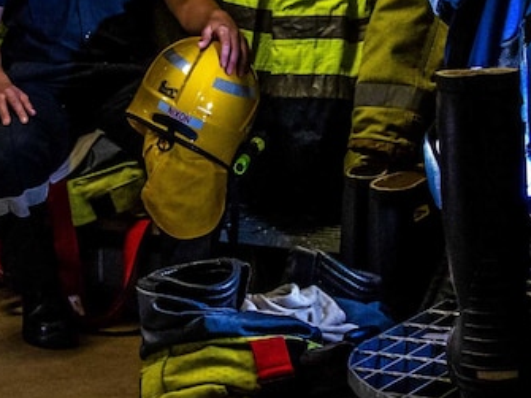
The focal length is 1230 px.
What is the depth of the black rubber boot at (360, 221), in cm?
260.2
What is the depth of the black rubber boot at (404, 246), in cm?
248.8
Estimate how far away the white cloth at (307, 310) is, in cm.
236.1
